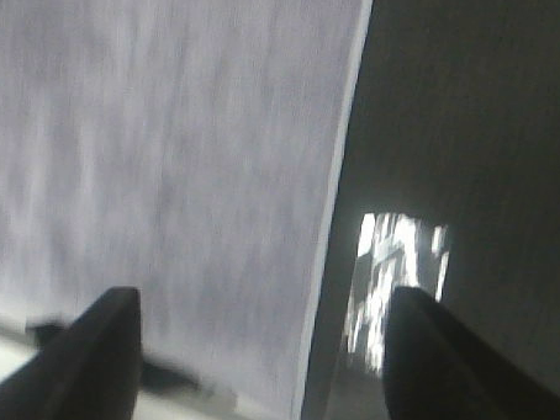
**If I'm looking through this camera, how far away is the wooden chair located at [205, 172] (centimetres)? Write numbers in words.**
not in view

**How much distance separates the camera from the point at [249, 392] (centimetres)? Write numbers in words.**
thirty-five centimetres

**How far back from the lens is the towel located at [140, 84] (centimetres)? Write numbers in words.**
thirty-four centimetres

